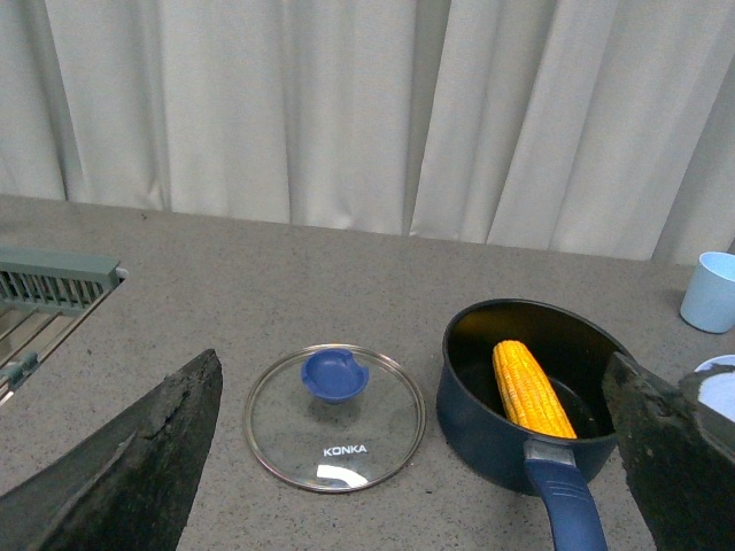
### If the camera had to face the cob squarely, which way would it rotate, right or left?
Right.

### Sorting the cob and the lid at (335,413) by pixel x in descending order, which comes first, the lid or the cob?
The cob.

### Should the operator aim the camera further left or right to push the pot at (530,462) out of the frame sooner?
Left.

